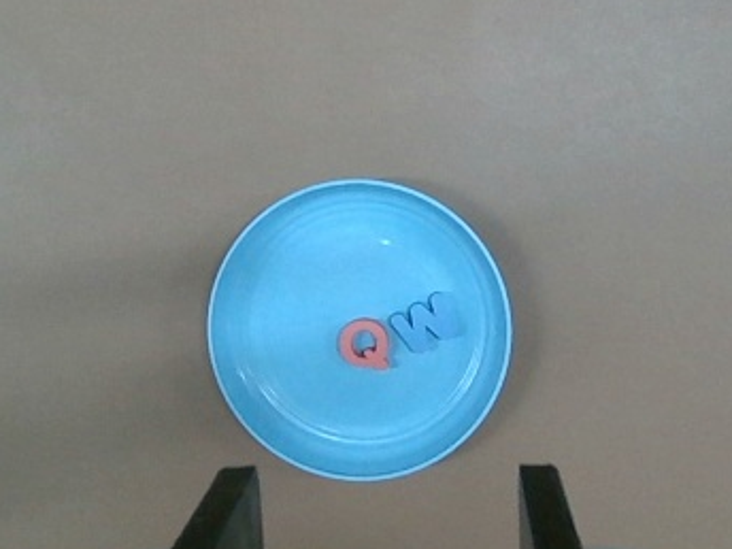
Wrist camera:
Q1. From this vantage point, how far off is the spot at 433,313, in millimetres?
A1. Roughly 549 millimetres

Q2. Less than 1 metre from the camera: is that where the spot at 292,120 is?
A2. Yep

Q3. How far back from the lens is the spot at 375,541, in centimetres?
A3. Roughly 59 centimetres

